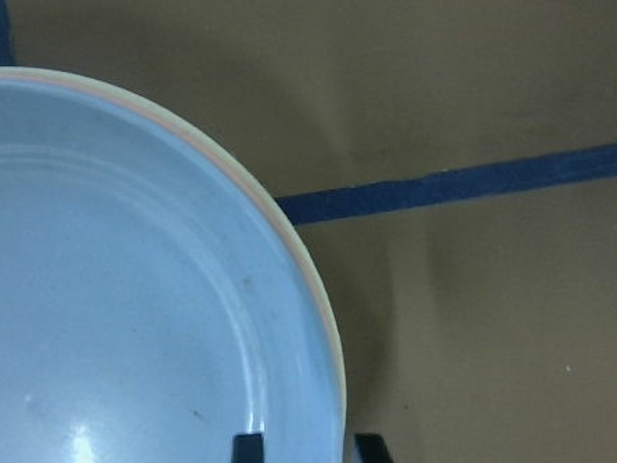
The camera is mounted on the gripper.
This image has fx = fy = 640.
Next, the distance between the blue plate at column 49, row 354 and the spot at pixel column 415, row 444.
12.8 cm
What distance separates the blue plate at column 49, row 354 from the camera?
20.7 cm
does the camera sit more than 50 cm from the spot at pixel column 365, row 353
no
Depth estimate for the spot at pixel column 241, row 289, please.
19.0 cm
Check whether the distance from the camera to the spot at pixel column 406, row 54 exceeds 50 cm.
no
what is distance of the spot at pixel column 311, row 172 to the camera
20.6 cm
